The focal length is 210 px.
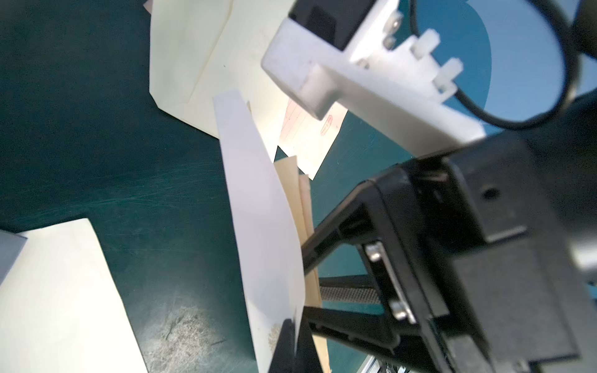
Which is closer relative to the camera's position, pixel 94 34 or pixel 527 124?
pixel 527 124

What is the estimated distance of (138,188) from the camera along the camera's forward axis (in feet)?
0.527

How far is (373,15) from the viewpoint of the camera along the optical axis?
7.8cm

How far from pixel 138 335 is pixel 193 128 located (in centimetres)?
16.2

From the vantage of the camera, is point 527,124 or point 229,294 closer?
point 527,124

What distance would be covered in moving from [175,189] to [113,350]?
12.0 cm

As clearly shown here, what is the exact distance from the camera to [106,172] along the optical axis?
0.149 metres

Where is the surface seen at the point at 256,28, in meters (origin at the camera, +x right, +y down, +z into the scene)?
(-0.039, -0.166, 0.213)

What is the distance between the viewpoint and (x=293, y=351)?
0.236ft

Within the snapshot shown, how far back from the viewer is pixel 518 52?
35.3cm

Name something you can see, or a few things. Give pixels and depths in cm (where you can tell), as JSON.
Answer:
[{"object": "red-lined sheet", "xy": [306, 142], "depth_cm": 25.7}, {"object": "envelope", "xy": [258, 210]}]

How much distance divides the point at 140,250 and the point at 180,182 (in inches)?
2.25

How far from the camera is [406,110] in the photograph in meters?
0.074

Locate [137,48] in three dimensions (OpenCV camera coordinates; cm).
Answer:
(-11.9, -10.9, 15.8)

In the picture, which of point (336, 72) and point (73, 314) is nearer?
point (336, 72)

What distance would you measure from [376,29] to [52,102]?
0.194 m

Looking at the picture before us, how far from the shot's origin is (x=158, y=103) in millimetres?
166

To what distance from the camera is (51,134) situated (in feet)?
0.438
